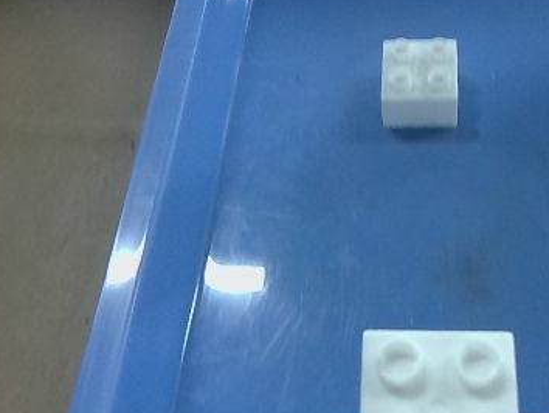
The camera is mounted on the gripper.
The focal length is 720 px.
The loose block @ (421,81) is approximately 3.2 centimetres in width.
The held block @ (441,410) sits 14.5 centimetres from the camera.
